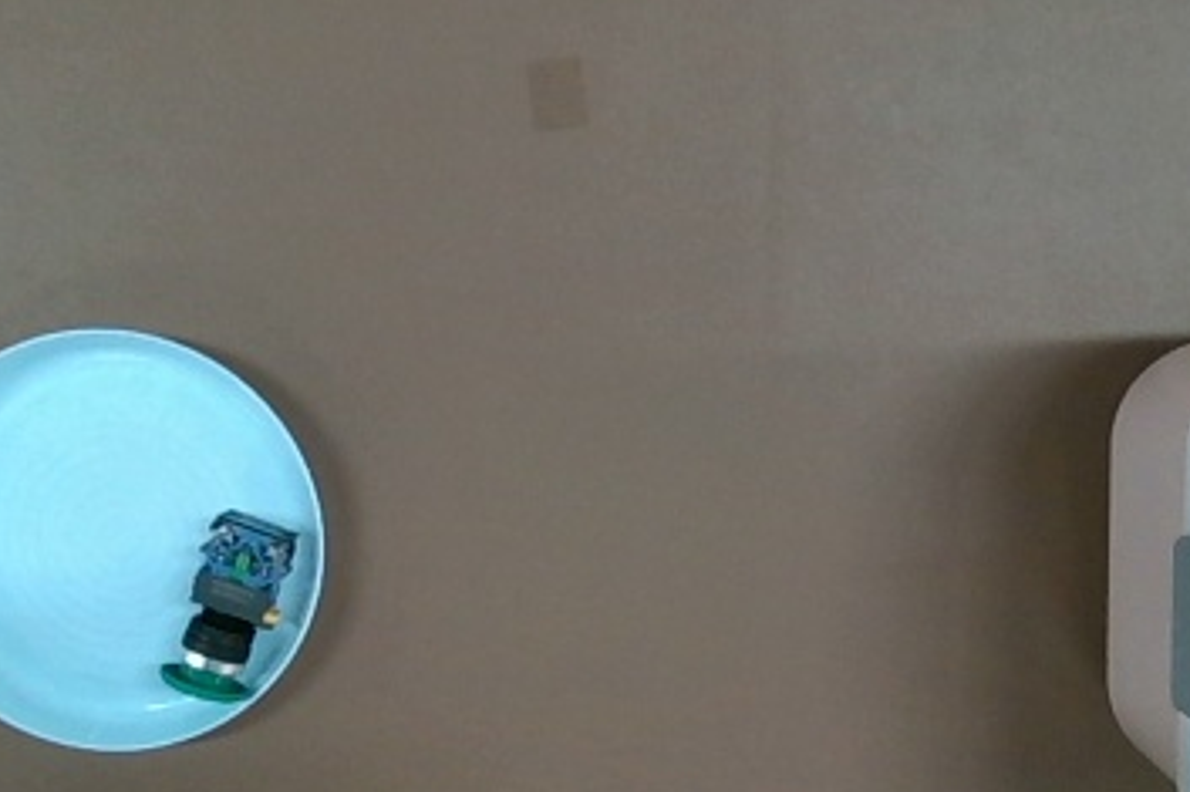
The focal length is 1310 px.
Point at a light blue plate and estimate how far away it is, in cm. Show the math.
Location: (65, 476)
Edges: (107, 331), (107, 749)
Size in pixels = 749 - 331 = 418 px
Physical size ≈ 18.3 cm
Distance = focal length · physical size / size in pixels = 1310 · 18.3 / 418 = 57.4 cm
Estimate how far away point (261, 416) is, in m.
0.561
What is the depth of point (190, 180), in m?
0.559
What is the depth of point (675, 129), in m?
0.563
